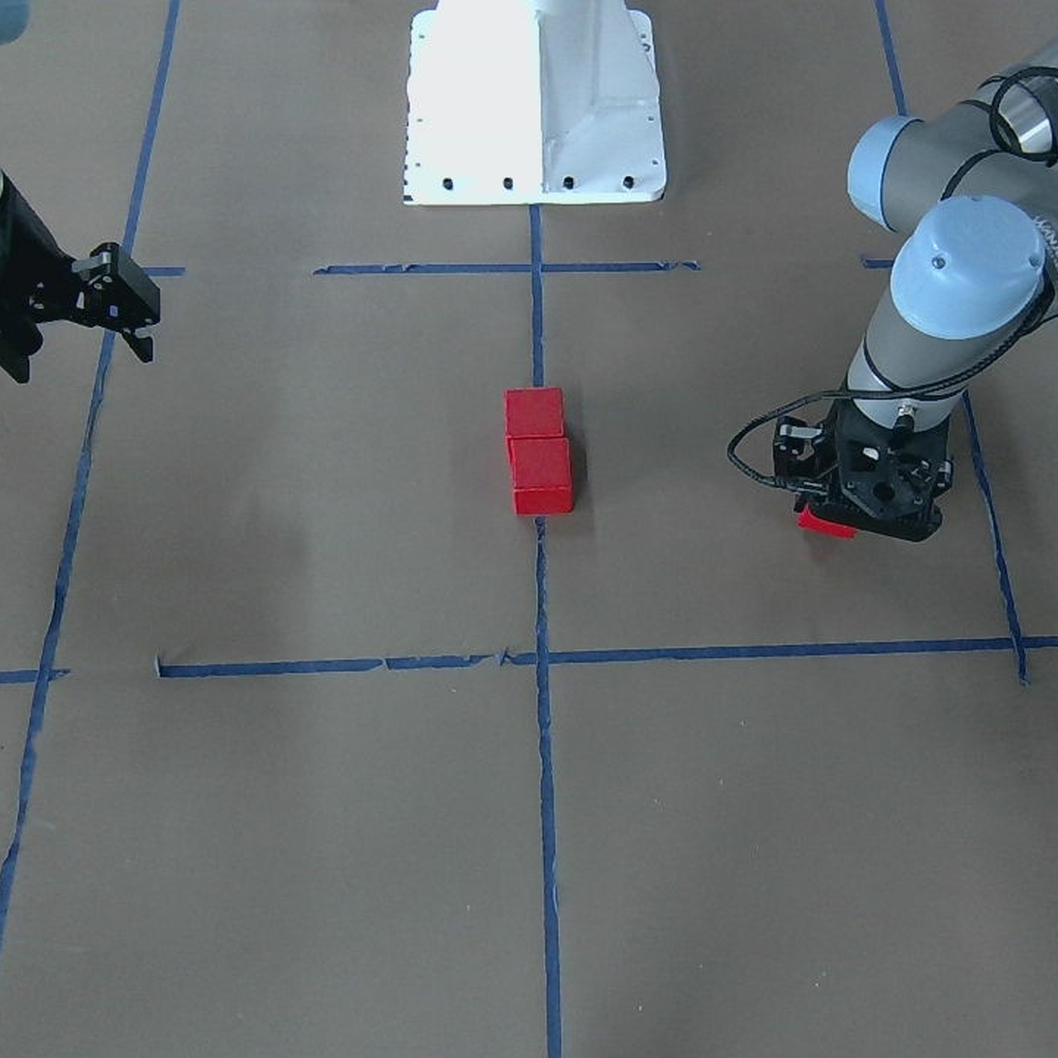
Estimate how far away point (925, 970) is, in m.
0.750
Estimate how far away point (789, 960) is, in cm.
75.1
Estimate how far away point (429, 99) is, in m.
1.051
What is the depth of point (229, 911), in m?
0.749
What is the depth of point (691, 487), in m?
0.904
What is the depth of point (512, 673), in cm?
83.0
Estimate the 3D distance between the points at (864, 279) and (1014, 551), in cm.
31.2
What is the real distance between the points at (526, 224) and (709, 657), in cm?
47.7
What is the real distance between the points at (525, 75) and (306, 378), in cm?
35.0
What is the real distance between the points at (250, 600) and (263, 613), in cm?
1.6
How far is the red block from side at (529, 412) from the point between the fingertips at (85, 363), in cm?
34.2
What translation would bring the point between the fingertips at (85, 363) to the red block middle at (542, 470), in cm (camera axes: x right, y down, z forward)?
33.3, 7.4, 9.4
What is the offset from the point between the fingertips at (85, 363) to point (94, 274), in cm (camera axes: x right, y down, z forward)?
4.9, -4.5, -8.3
